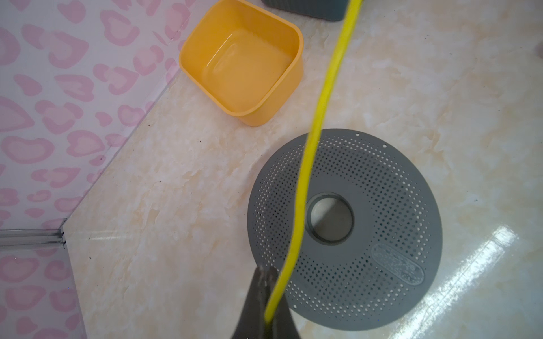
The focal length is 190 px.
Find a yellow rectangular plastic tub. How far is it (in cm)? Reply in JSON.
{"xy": [240, 57], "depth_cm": 40.3}
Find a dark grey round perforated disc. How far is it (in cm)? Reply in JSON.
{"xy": [361, 278], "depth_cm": 18.7}
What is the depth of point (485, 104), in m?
0.234
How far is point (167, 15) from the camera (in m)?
0.427
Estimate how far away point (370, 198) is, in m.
0.199
